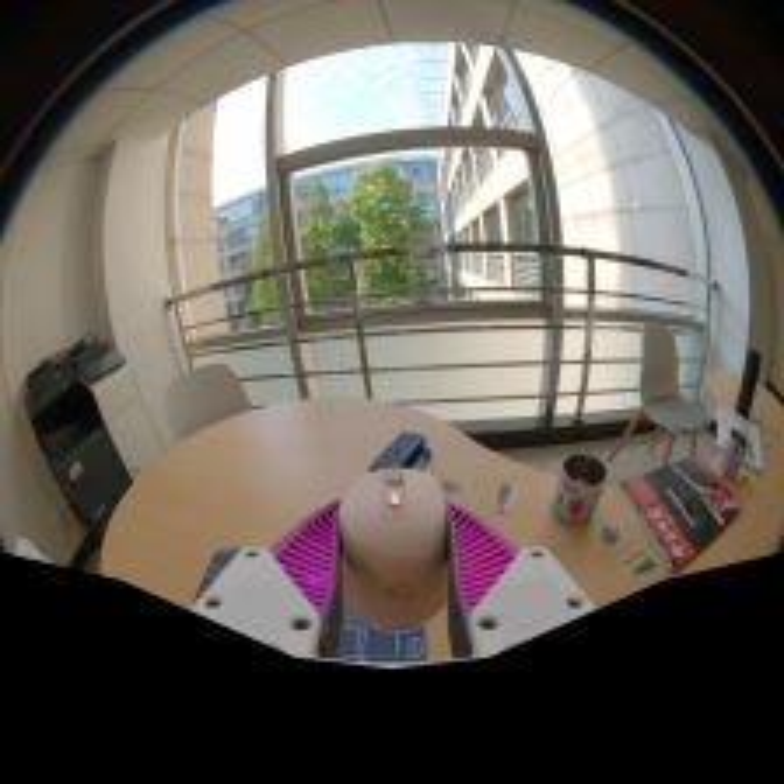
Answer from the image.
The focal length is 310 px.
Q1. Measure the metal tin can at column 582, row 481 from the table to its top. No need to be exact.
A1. 3 inches.

